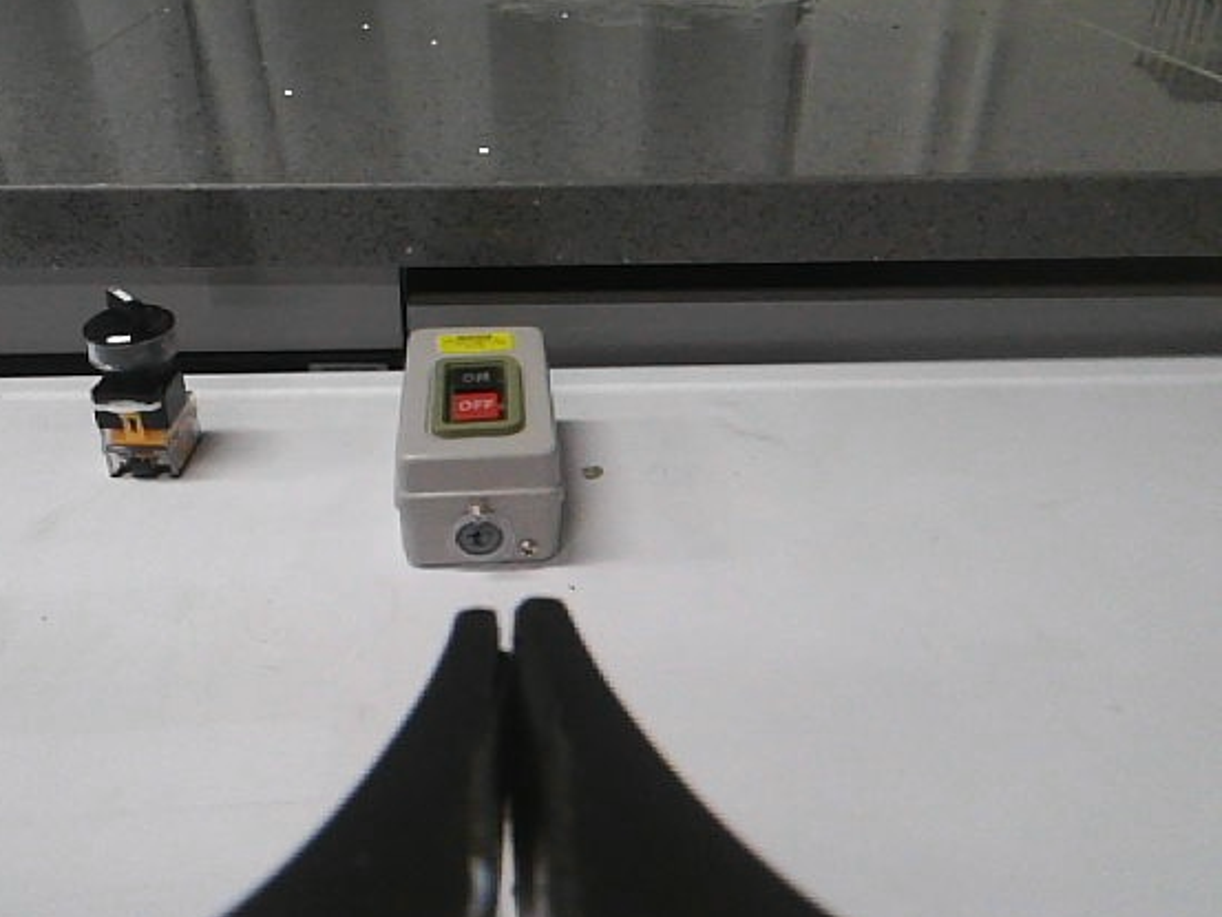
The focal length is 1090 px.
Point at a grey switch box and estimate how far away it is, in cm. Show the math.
Position in the image: (478, 443)
Opposite edges: (398, 446), (557, 446)
Size in the image = 557 - 398 = 159 px
Real size ≈ 5.5 cm
Depth = focal length * real size / size in the image = 1090 * 5.5 / 159 = 37.7 cm
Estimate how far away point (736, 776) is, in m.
0.311
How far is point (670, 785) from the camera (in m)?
0.079
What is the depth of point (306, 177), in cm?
48.2
